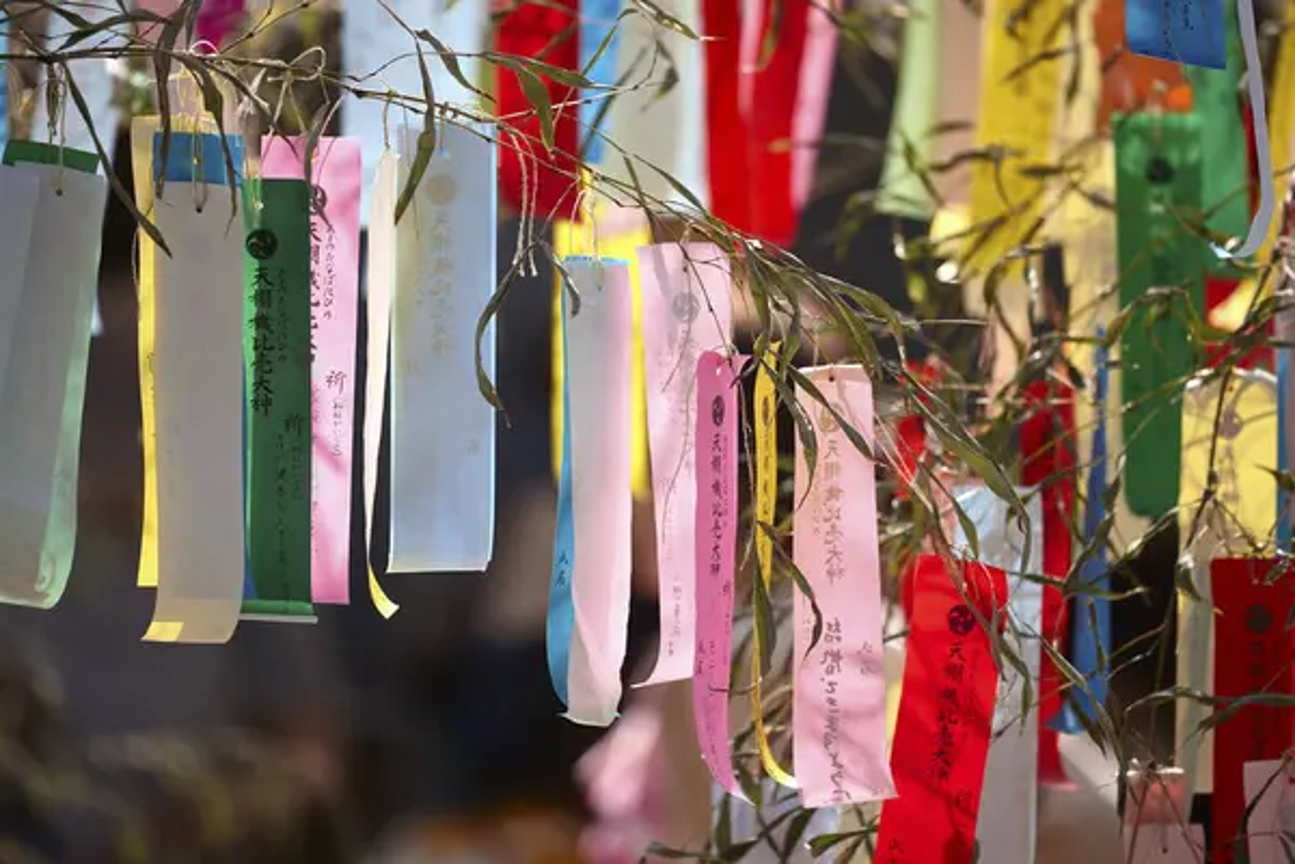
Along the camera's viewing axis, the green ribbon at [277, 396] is 1.47 meters out.
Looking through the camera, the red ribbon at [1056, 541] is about 1.98 meters away.
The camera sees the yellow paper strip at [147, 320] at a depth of 1.48 meters.
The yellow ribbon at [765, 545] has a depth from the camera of 1.51 meters.
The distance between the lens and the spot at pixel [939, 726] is 1.65 meters.
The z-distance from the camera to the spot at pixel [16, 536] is 1.42 meters.
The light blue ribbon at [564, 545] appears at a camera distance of 1.53 meters.
